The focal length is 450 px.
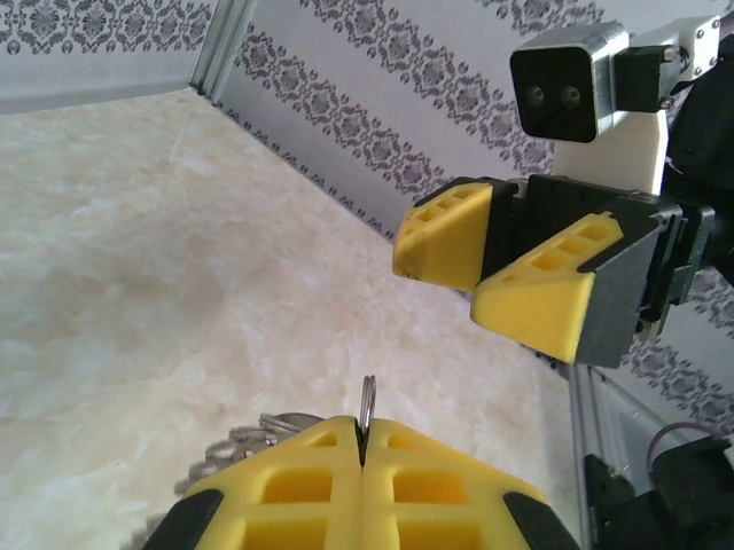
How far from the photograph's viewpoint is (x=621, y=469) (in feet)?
1.87

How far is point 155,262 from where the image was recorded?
1.323 feet

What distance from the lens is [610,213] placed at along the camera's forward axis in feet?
0.58

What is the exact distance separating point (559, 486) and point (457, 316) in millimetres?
234

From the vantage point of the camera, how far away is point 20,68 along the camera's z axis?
454 millimetres

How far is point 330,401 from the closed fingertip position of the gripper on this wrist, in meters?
0.32

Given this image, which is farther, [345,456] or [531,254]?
[531,254]

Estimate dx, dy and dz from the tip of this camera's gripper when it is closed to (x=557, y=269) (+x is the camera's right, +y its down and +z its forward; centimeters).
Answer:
(6.8, -3.7, 6.3)

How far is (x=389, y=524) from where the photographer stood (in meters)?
0.06

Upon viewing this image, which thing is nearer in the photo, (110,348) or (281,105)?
(110,348)

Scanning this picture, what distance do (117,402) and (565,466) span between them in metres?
0.47

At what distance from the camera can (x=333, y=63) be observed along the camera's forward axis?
66.2 centimetres

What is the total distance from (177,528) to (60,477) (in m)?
0.27

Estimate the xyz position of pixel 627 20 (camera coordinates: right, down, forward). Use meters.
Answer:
(0.317, -0.305, 0.525)

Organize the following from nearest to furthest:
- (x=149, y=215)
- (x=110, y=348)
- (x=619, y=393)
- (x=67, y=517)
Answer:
(x=67, y=517)
(x=110, y=348)
(x=149, y=215)
(x=619, y=393)

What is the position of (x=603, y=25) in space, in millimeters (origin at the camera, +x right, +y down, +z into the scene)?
(96, -99, 175)

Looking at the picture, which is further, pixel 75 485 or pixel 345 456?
pixel 75 485

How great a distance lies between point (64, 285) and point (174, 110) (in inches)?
13.55

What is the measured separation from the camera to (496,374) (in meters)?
0.57

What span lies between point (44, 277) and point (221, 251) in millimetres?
160

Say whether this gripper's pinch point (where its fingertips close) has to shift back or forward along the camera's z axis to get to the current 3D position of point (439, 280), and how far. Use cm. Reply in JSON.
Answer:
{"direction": "forward", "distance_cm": 12.6}

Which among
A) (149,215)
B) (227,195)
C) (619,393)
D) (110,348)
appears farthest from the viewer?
(619,393)

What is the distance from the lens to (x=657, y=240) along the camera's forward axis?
0.570ft

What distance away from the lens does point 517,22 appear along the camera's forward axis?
22.18 inches

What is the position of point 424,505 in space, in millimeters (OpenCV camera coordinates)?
(9, 31, 61)

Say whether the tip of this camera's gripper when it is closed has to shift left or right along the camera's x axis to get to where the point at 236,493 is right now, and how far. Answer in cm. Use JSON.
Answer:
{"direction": "left", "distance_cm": 1.8}

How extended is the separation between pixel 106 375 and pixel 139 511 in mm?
96
